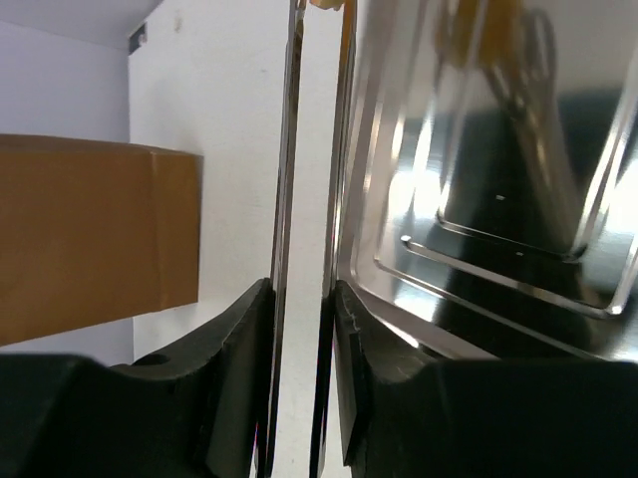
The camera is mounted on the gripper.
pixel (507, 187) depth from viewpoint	22 cm.
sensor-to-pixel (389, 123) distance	28 cm.
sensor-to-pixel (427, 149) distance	26 cm.
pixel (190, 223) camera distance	53 cm.
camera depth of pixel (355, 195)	31 cm.
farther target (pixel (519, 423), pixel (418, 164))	Pixel (418, 164).
